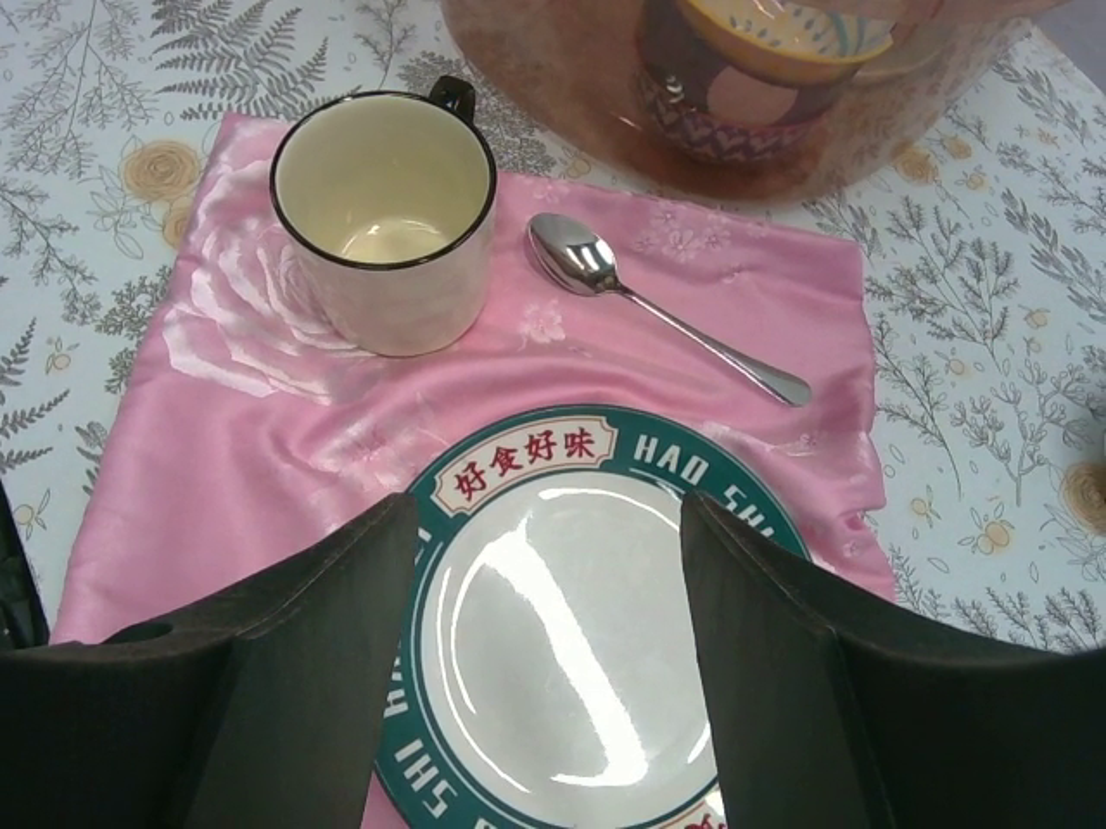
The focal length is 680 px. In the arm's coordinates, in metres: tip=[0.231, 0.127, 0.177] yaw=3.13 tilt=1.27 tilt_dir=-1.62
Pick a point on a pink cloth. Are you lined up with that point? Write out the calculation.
Pink cloth: pixel (260, 432)
Going straight down, the gripper lands at: (504, 606)
Gap right in the image ≈ -0.110 m
Gap up in the image ≈ 0.070 m
Image right, in the arm's axes = (cos(yaw), sin(yaw)) = (cos(3.13), sin(3.13)) = (-1.000, 0.012)
Image up, in the arm's axes = (-sin(yaw), cos(yaw)) = (-0.012, -1.000)
Move = gap right × image right + gap up × image up = -0.110 × (-1.000, 0.012) + 0.070 × (-0.012, -1.000) = (0.109, -0.071) m
New position = tip + move = (0.231, 0.127) + (0.109, -0.071) = (0.340, 0.056) m
Length of the move = √(0.109² + (-0.071)²) = 0.130 m
Lined up (within 0.02 m)? 0.130 ≥ 0.02, so no
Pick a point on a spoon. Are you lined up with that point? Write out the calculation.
Spoon: pixel (578, 259)
Going straight down, the gripper lands at: (504, 606)
Gap right in the image ≈ 0.031 m
Gap up in the image ≈ 0.172 m
Image right, in the arm's axes = (cos(yaw), sin(yaw)) = (cos(3.13), sin(3.13)) = (-1.000, 0.012)
Image up, in the arm's axes = (-sin(yaw), cos(yaw)) = (-0.012, -1.000)
Move = gap right × image right + gap up × image up = 0.031 × (-1.000, 0.012) + 0.172 × (-0.012, -1.000) = (-0.033, -0.172) m
New position = tip + move = (0.231, 0.127) + (-0.033, -0.172) = (0.198, -0.045) m
Length of the move = √((-0.033)² + (-0.172)²) = 0.175 m
Lined up (within 0.02 m)? 0.175 ≥ 0.02, so no
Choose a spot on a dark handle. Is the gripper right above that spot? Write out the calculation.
Dark handle: pixel (451, 94)
Going straight down, the gripper lands at: (504, 606)
Gap right in the image ≈ -0.036 m
Gap up in the image ≈ 0.215 m
Image right, in the arm's axes = (cos(yaw), sin(yaw)) = (cos(3.13), sin(3.13)) = (-1.000, 0.012)
Image up, in the arm's axes = (-sin(yaw), cos(yaw)) = (-0.012, -1.000)
Move = gap right × image right + gap up × image up = -0.036 × (-1.000, 0.012) + 0.215 × (-0.012, -1.000) = (0.033, -0.215) m
New position = tip + move = (0.231, 0.127) + (0.033, -0.215) = (0.264, -0.088) m
Length of the move = √(0.033² + (-0.215)²) = 0.218 m
Lined up (within 0.02 m)? 0.218 ≥ 0.02, so no
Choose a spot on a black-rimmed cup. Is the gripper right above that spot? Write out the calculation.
Black-rimmed cup: pixel (382, 180)
Going straight down, the gripper lands at: (504, 606)
Gap right in the image ≈ -0.067 m
Gap up in the image ≈ 0.190 m
Image right, in the arm's axes = (cos(yaw), sin(yaw)) = (cos(3.13), sin(3.13)) = (-1.000, 0.012)
Image up, in the arm's axes = (-sin(yaw), cos(yaw)) = (-0.012, -1.000)
Move = gap right × image right + gap up × image up = -0.067 × (-1.000, 0.012) + 0.190 × (-0.012, -1.000) = (0.065, -0.191) m
New position = tip + move = (0.231, 0.127) + (0.065, -0.191) = (0.296, -0.064) m
Length of the move = √(0.065² + (-0.191)²) = 0.202 m
Lined up (within 0.02 m)? 0.202 ≥ 0.02, so no
